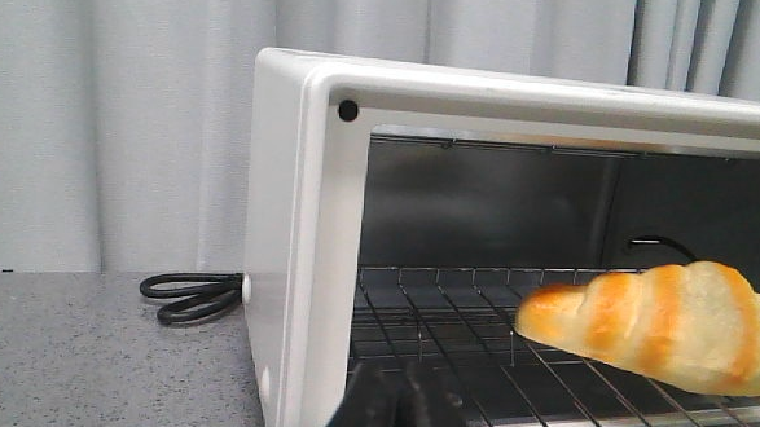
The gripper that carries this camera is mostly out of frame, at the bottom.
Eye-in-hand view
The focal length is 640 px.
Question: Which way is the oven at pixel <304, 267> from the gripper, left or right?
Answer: left

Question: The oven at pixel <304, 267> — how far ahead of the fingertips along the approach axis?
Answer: 13.3 centimetres

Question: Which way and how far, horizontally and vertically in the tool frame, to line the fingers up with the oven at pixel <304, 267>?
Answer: left by 3.4 centimetres and down by 3.1 centimetres

